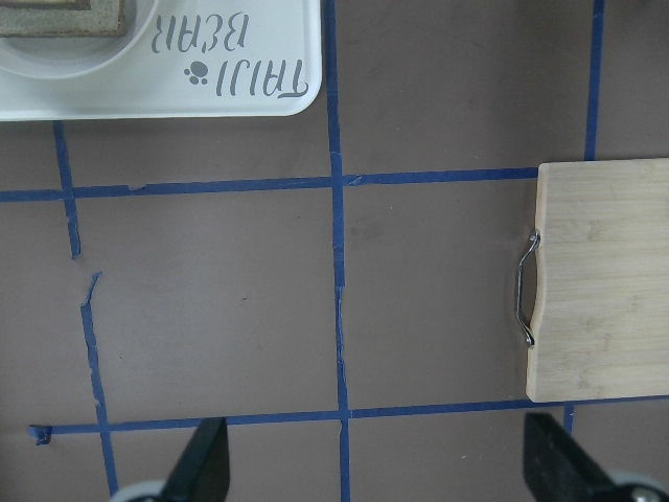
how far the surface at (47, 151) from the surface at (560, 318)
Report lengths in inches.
19.6
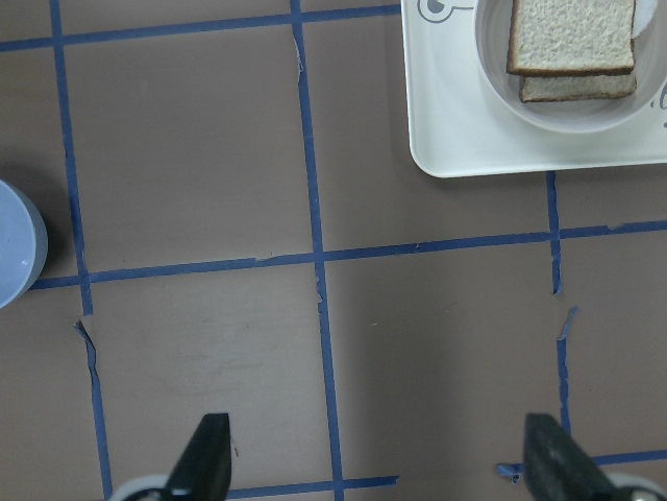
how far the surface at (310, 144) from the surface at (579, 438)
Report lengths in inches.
16.0
